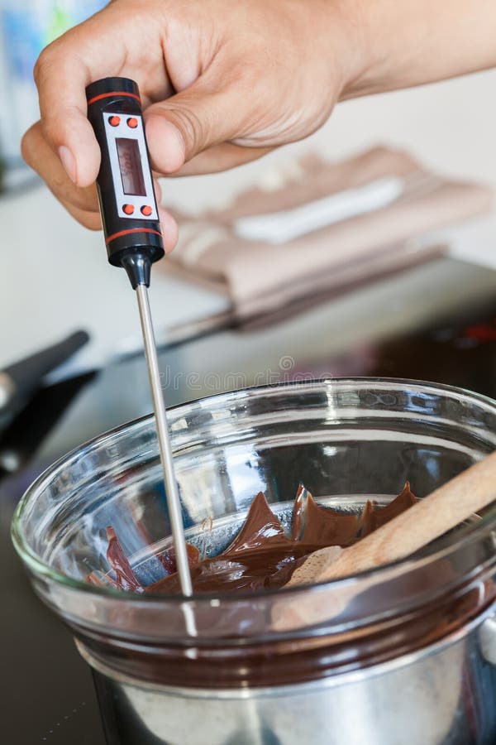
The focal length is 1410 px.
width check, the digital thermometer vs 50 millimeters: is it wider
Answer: No
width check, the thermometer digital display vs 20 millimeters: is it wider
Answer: No
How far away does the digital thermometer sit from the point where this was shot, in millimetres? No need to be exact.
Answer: 513 millimeters
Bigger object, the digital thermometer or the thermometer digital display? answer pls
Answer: The digital thermometer
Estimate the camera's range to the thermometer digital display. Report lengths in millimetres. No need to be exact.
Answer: 524 millimeters
